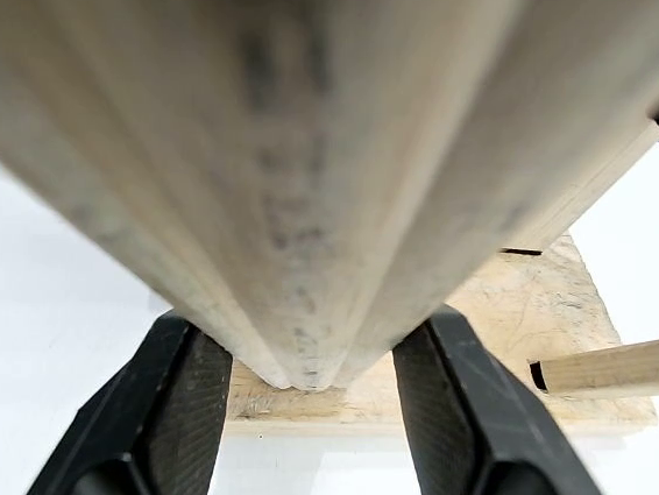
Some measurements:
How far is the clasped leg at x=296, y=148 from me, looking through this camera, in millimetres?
34
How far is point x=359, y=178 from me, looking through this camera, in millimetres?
37
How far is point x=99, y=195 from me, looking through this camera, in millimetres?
39
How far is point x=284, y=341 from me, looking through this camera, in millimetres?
67
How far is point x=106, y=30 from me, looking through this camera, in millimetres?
28
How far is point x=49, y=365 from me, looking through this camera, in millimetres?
156
